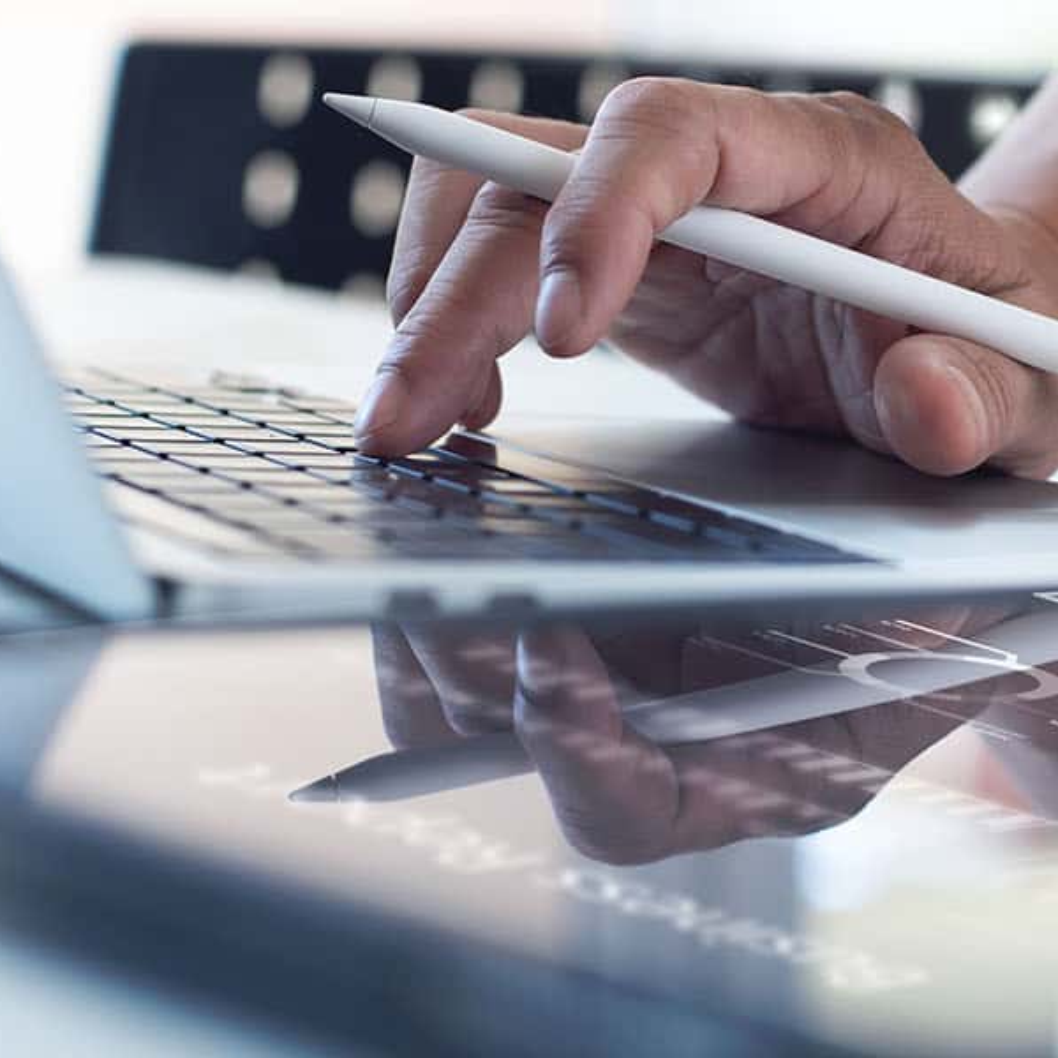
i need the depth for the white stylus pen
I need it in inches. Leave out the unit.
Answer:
26.3
